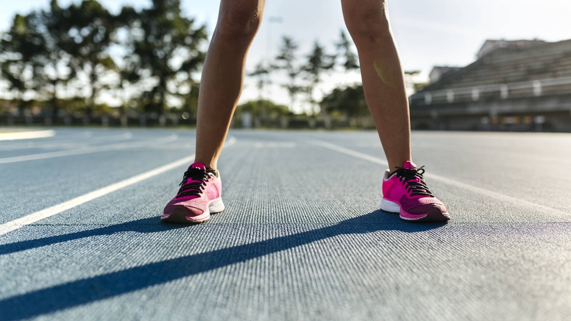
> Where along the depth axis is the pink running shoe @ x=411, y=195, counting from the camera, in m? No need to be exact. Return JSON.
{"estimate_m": 1.2}
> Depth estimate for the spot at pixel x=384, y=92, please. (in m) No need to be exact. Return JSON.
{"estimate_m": 1.3}
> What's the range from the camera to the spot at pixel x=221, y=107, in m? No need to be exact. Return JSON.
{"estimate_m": 1.3}
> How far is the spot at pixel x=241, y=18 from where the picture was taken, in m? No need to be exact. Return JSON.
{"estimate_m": 1.3}
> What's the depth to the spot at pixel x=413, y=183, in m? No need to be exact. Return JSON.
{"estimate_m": 1.2}
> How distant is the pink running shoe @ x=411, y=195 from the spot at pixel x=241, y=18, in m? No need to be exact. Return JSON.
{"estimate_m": 0.6}
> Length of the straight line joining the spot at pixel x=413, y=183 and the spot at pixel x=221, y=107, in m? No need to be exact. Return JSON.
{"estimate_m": 0.5}
